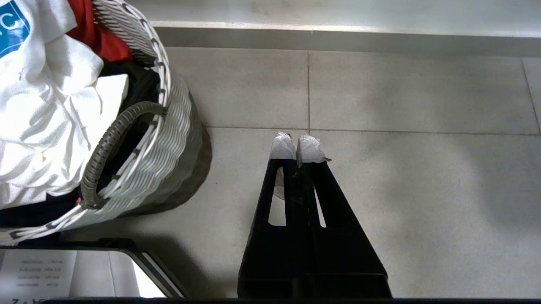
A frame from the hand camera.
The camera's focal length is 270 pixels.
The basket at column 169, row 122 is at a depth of 37.7cm.
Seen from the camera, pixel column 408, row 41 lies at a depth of 72.8cm.
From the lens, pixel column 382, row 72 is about 75.6cm away.
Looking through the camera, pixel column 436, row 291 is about 61.1cm away.
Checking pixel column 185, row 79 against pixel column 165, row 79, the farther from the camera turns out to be pixel column 185, row 79.
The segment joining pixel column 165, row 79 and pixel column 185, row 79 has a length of 41.4cm.
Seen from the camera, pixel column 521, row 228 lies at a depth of 65.0cm.
